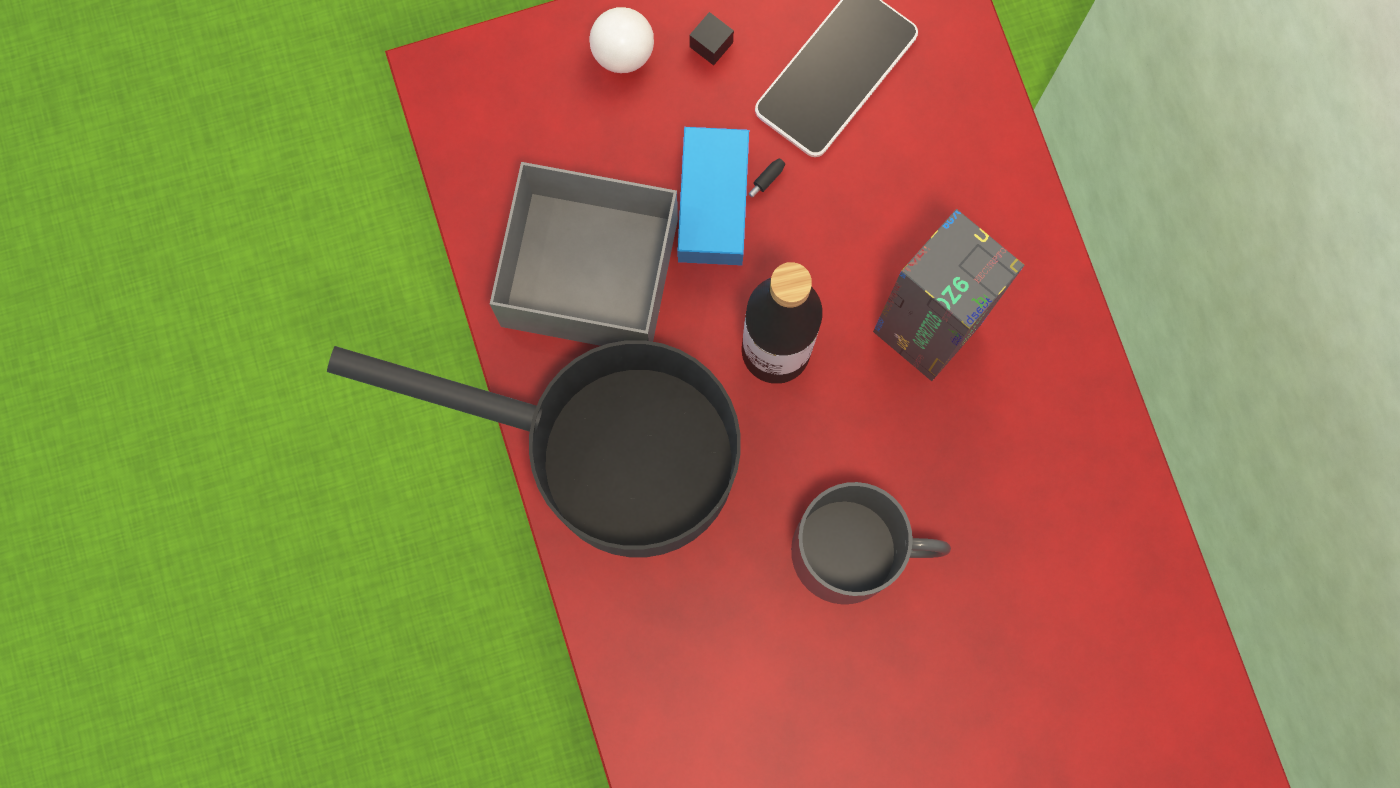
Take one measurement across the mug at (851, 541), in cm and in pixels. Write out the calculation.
Real size ≈ 10.1 cm
Endpoints: (796, 572), (904, 512)
Size in the image = √((904 - 796)² + (572 - 512)²) = 124 px
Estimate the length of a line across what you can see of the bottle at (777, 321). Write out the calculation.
Real size ≈ 5.8 cm
Endpoints: (746, 312), (817, 333)
Size in the image = √((817 - 746)² + (333 - 312)²) = 74 px
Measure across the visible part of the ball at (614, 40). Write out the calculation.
Real size ≈ 5.5 cm
Endpoints: (590, 40), (653, 40)
Size in the image = 653 - 590 = 63 px
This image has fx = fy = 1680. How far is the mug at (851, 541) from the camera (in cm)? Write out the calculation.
Depth = focal length · real size / size in the image = 1680 · 10.1 / 124 = 136.8 cm
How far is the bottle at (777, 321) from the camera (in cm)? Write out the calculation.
Depth = focal length · real size / size in the image = 1680 · 5.8 / 74 = 131.7 cm
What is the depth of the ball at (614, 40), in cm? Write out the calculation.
Depth = focal length · real size / size in the image = 1680 · 5.5 / 63 = 146.7 cm
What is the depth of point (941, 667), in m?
1.403
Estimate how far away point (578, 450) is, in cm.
143.3
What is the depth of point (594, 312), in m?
1.457
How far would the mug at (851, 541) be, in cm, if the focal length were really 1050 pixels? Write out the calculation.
Depth = focal length · real size / size in the image = 1050 · 10.1 / 124 = 85.5 cm
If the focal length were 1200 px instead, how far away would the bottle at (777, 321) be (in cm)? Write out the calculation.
Depth = focal length · real size / size in the image = 1200 · 5.8 / 74 = 94.1 cm
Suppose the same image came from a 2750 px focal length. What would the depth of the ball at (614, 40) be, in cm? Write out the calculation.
Depth = focal length · real size / size in the image = 2750 · 5.5 / 63 = 240.1 cm
